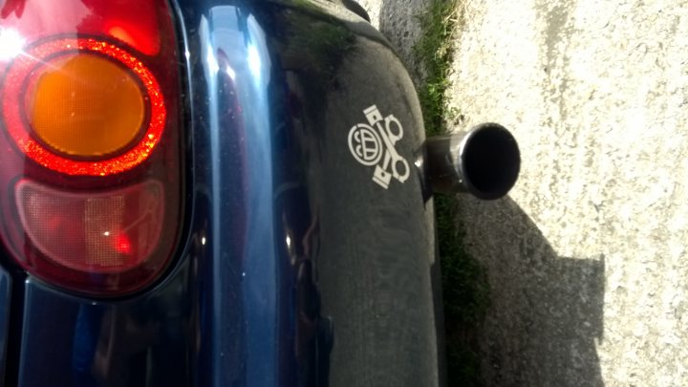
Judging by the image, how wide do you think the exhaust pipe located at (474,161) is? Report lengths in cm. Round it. The estimated width of the exhaust pipe located at (474,161) is 7 centimeters.
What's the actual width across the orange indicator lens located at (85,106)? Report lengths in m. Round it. To grasp the orange indicator lens located at (85,106), the gripper must open about 0.10 meters.
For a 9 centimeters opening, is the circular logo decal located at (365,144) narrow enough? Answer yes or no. yes
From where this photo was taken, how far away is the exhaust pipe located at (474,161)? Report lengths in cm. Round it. The distance from the camera to the exhaust pipe located at (474,161) is 115 centimeters.
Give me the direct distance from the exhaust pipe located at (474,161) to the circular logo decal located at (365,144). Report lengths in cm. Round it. A straight line from the exhaust pipe located at (474,161) to the circular logo decal located at (365,144) would be 17 centimeters long.
